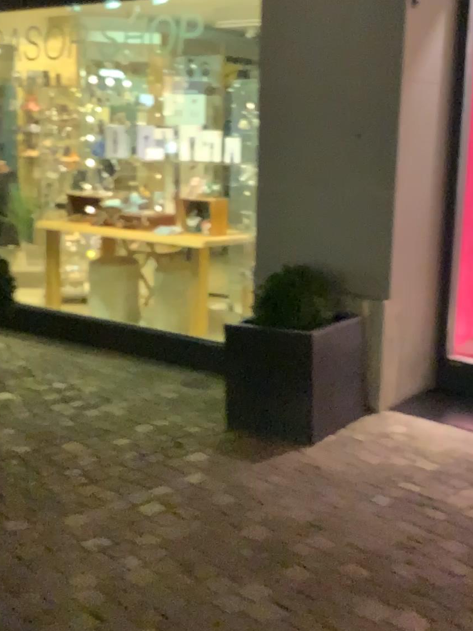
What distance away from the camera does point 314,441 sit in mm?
4070

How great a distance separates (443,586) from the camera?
2765 mm

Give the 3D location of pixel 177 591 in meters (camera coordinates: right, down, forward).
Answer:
(-0.18, 0.84, 2.75)

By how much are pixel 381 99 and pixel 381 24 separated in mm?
349

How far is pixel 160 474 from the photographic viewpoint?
3.69 metres

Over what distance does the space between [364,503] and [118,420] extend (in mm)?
1446

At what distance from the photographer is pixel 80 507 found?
3.37 m

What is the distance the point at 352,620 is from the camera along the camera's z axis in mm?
2583

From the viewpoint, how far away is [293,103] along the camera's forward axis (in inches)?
182

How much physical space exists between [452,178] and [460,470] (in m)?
1.77

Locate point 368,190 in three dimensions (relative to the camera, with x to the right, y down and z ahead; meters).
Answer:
(0.66, -0.62, 4.41)

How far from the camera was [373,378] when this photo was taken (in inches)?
176

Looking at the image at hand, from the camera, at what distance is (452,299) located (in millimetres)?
4806

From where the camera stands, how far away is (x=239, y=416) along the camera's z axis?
4.16m

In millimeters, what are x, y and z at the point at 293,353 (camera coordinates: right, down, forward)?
(260, 172, 4060)
